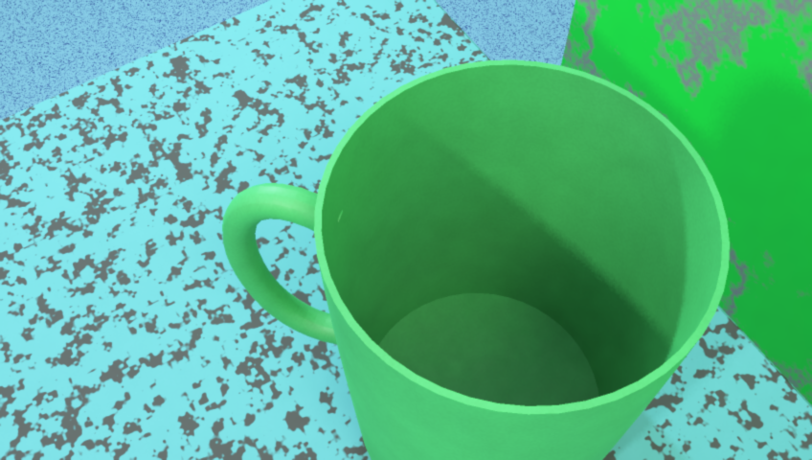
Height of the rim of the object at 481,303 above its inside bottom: 12.8 centimeters
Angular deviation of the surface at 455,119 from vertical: 1°
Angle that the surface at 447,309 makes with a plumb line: 90°
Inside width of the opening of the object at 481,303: 9.5 centimeters
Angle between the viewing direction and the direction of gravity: 31°
